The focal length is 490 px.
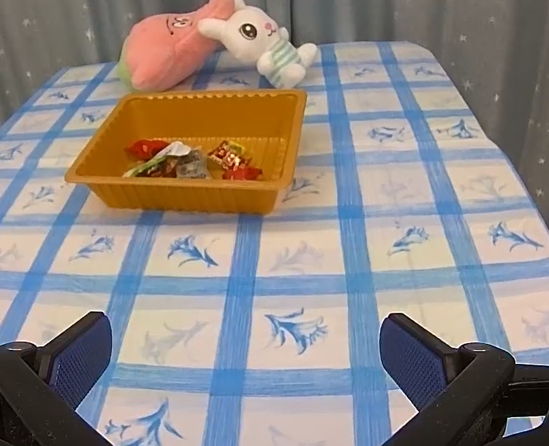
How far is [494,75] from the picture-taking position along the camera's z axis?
3.386 feet

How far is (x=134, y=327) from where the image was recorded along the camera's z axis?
457mm

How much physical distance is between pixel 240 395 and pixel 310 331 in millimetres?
88

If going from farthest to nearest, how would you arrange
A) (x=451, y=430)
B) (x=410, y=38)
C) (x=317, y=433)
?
(x=410, y=38) > (x=317, y=433) > (x=451, y=430)

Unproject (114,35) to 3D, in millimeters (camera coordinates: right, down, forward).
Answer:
(-354, -416, 1025)

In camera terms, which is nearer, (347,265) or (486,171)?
(347,265)

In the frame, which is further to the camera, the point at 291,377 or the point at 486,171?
the point at 486,171

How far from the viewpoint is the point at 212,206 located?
573mm

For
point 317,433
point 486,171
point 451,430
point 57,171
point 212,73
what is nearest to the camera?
point 451,430

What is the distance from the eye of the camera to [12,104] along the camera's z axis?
1137 millimetres

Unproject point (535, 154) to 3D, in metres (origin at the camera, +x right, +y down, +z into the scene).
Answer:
(0.727, -0.182, 1.256)

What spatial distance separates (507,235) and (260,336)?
0.948ft

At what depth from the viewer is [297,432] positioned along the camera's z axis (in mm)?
365

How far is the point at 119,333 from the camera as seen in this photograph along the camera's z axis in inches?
17.82

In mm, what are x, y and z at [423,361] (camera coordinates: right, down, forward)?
(33, 31, 105)

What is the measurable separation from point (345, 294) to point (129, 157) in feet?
1.231

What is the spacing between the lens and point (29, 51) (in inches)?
41.18

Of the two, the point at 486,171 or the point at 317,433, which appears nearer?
the point at 317,433

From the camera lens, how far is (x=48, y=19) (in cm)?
99.2

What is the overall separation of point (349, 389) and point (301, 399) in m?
0.040

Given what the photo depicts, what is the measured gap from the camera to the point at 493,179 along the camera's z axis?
1.942ft

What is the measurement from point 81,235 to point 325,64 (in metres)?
0.559

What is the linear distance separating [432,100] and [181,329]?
542 millimetres
